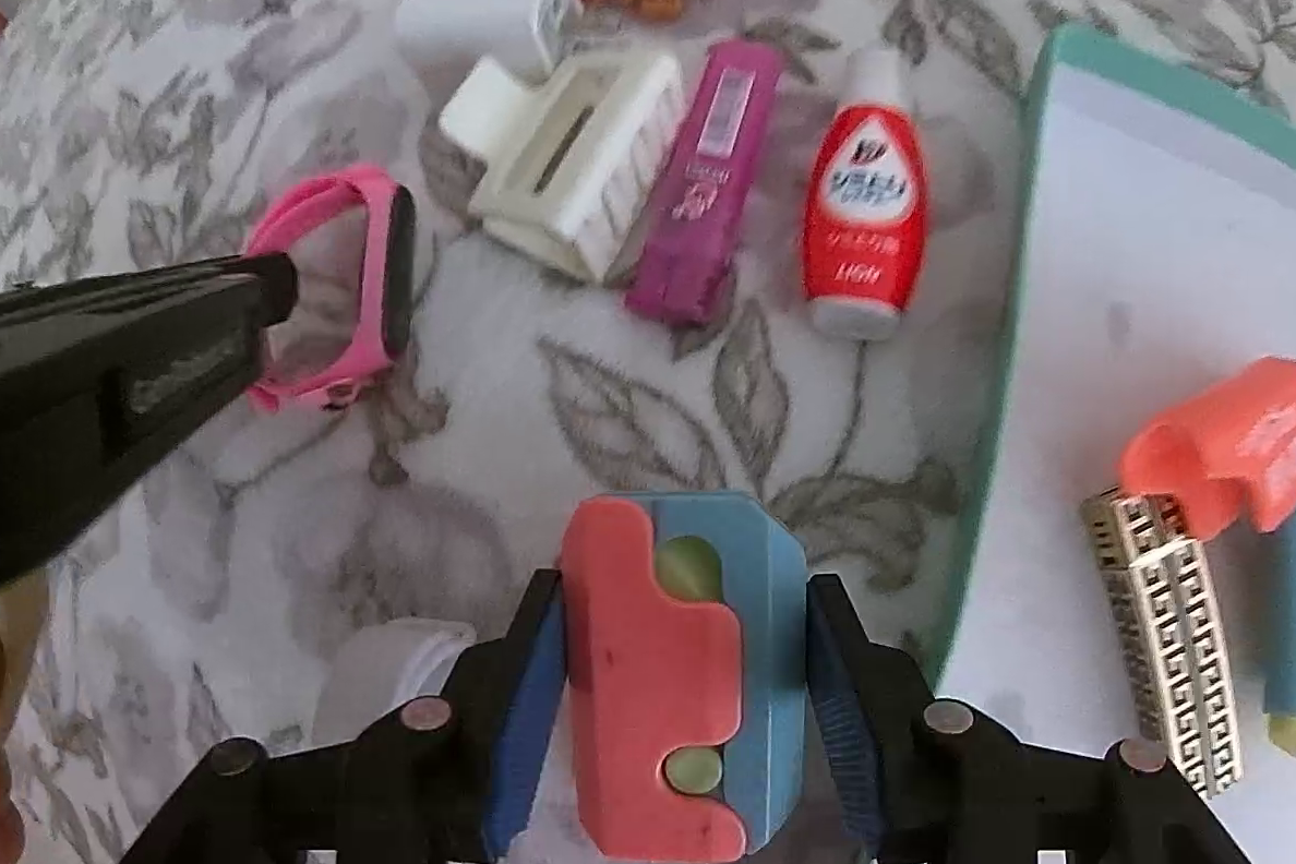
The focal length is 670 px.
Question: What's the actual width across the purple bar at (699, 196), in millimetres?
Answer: Approximately 20 millimetres

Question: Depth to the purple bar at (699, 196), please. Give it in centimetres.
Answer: Approximately 15.1 centimetres

